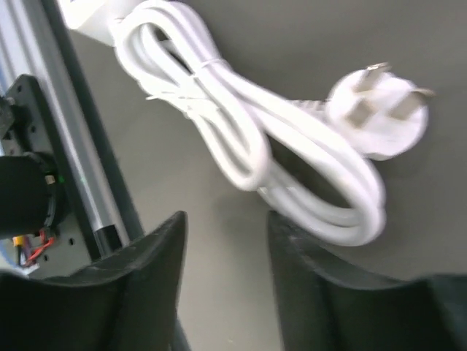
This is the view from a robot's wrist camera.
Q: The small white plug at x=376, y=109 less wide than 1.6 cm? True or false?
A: false
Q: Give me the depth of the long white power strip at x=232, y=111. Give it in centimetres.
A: 12.5 cm
